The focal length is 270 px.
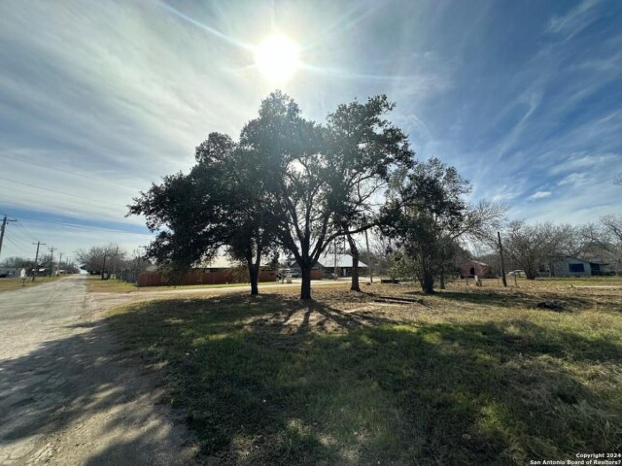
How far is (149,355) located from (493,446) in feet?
20.8

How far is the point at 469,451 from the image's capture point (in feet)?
8.57

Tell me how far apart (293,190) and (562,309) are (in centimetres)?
1330

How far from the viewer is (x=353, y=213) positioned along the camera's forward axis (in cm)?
1395

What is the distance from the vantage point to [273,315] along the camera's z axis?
1134cm

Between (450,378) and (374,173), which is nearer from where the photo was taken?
(450,378)

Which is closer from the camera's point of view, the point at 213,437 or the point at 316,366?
the point at 213,437

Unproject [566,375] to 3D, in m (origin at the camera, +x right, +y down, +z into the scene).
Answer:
(3.90, 2.18, 4.16)

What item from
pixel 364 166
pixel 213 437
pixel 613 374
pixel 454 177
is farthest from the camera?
pixel 454 177

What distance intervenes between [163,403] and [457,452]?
3.68 m

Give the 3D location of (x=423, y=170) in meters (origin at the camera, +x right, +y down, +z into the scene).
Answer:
(8.20, -4.58, 19.81)

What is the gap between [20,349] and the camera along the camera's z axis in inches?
266

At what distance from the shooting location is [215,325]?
9.03m

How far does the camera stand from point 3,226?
122 ft

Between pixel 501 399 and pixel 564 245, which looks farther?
pixel 564 245

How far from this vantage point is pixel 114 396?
13.5 feet

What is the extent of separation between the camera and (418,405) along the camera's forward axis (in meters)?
3.50

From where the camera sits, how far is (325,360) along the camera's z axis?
5340 millimetres

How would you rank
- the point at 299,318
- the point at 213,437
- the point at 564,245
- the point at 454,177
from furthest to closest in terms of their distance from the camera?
the point at 564,245 → the point at 454,177 → the point at 299,318 → the point at 213,437

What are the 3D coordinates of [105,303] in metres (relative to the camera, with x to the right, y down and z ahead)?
(-12.59, 4.34, 16.69)

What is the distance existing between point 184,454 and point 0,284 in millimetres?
51793

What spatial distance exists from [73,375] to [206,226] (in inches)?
423

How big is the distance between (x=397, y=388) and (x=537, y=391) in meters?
1.80
